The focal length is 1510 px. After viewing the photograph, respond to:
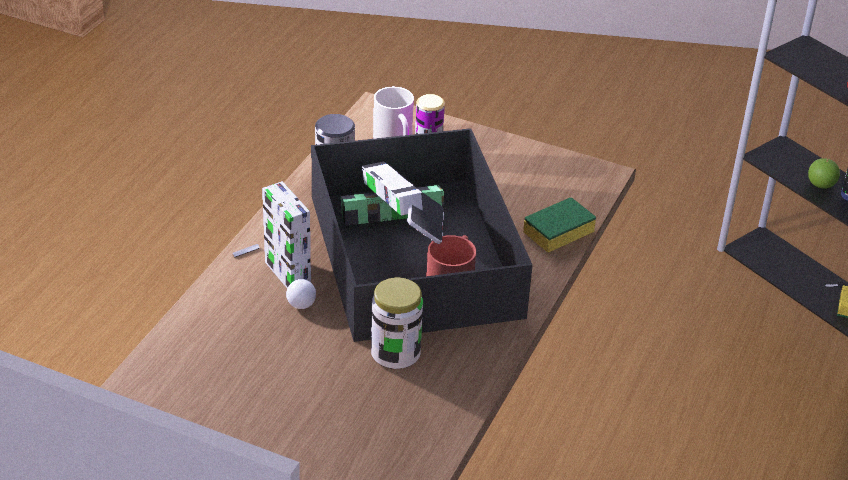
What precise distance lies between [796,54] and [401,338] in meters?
1.809

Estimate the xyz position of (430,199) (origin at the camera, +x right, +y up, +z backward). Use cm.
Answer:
(1.1, 7.1, -265.9)

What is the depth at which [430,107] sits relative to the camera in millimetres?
2815

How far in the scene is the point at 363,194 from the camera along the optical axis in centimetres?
274.4

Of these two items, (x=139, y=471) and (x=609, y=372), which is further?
(x=609, y=372)

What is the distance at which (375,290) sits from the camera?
2.404m

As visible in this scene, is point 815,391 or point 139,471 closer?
point 139,471

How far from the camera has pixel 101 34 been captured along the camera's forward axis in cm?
494.9

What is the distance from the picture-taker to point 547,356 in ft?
12.576

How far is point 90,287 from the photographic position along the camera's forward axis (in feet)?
13.039

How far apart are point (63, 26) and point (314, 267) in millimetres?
2593

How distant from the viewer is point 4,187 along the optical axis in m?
4.294

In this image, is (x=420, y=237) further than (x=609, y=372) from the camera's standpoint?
No

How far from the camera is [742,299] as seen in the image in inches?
158.79

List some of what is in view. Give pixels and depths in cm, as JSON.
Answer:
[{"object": "phone", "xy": [428, 219], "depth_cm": 258.3}, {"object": "sponge", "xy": [559, 224], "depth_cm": 271.5}]

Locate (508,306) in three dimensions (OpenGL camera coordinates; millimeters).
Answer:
(142, -112, -2538)

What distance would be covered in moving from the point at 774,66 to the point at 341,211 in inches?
101.80

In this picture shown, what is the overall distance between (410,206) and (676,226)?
1843mm
